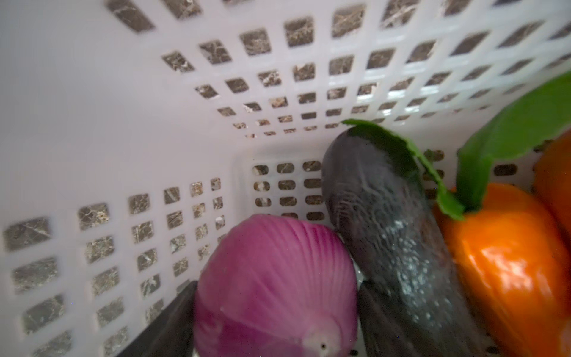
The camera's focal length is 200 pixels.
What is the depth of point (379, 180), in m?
0.076
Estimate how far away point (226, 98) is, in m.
0.068
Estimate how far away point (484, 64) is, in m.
0.060
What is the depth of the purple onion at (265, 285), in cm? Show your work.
Real span ≈ 6.2 cm
Edges: (197, 285), (357, 285)
Span in pixels = 357 - 197 = 160 px
Distance from the camera = focal length × real span / span in pixels = 200 × 6.2 / 160 = 7.8 cm
